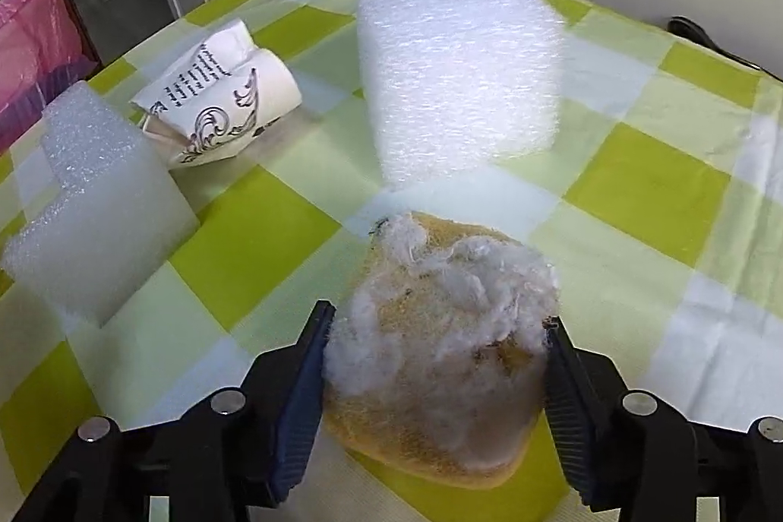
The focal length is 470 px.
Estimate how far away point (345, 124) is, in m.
0.203
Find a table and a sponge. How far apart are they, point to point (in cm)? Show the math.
Table: pixel (696, 184), depth: about 16.7 cm
Sponge: pixel (438, 351), depth: about 10.4 cm
Gap in the image plane: about 11.2 cm
Depth gap = 16.7 - 10.4 = 6.3 cm
Distance = sqrt(gap in the image plane^2 + depth gap^2) = sqrt(11.2^2 + 6.3^2) = 12.9 cm
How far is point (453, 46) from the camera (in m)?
0.141
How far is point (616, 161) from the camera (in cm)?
17.8
